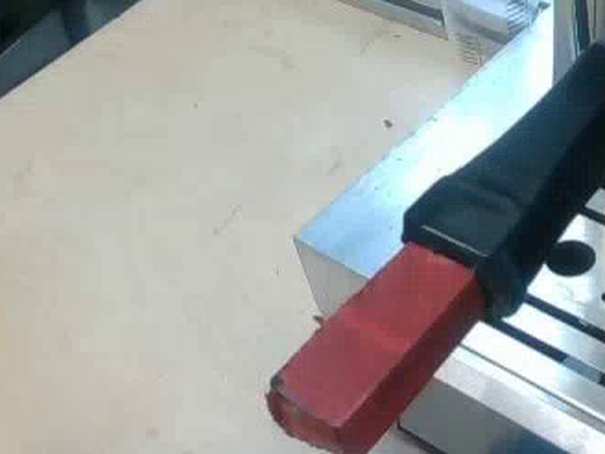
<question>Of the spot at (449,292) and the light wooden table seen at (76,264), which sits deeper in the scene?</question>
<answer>Farther: the light wooden table seen at (76,264)</answer>
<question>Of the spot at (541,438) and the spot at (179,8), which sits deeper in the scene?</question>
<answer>Farther: the spot at (179,8)</answer>
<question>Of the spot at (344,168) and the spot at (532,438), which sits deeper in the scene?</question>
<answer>Farther: the spot at (344,168)</answer>
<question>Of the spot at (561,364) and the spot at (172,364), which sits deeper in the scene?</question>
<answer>Farther: the spot at (172,364)</answer>
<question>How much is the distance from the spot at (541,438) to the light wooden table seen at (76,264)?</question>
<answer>Straight line: 11.0 inches.</answer>
